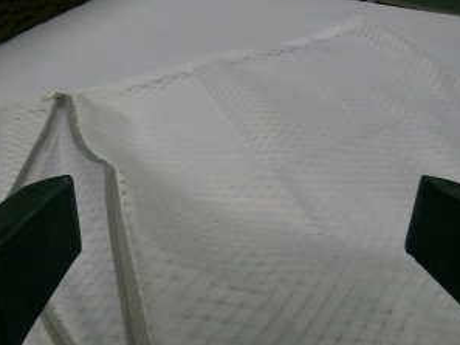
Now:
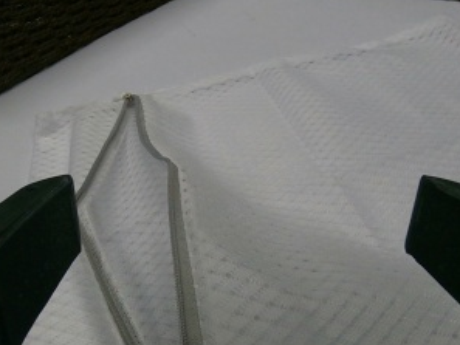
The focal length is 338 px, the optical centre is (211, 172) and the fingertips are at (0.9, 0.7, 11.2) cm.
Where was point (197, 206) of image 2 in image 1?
[138, 208]
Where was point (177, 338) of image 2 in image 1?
out of view
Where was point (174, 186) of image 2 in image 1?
[112, 189]
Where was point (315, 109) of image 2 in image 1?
[252, 104]
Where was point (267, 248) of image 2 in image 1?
[212, 246]
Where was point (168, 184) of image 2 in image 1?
[105, 188]
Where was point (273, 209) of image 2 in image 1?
[216, 206]
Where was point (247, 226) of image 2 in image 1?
[191, 225]
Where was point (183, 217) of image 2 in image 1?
[123, 221]
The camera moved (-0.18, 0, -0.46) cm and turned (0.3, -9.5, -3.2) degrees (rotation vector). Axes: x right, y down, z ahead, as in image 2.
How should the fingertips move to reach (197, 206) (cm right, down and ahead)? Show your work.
In image 1: (138, 208)
Lens distortion: small
With the camera's turn undone = (138, 208) rotated by (-0.3, 9.5, 3.2) degrees = (193, 206)
Disparity in x = 193 - 197 = -4 px, too small to triangulate
Estimated depth ~ 19.5 cm
Right of the camera = (x - centre x) * depth / focal length = (197 - 211) * 19.5 / 338 = -0.8 cm
Down from the camera = (y - centre y) * depth / focal length = (206 - 172) * 19.5 / 338 = 2.0 cm
From the fingertips = (right, down, depth) - fingertips = (-0.8, 2.0, 19.5) - (0.9, 0.7, 11.2) = (-1.7, 1.3, 8.3) cm
Between the fingers? no
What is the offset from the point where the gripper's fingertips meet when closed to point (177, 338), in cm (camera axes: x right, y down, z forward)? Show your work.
In image 1: out of view, so can't triangulate
Estimated depth ~ 15.2 cm
Right of the camera = (x - centre x) * depth / focal length = (177 - 211) * 15.2 / 338 = -1.5 cm
Down from the camera = (y - centre y) * depth / focal length = (338 - 172) * 15.2 / 338 = 7.5 cm
From the fingertips = (right, down, depth) - fingertips = (-1.5, 7.5, 15.2) - (0.9, 0.7, 11.2) = (-2.4, 6.8, 4.0) cm
Between the fingers? no
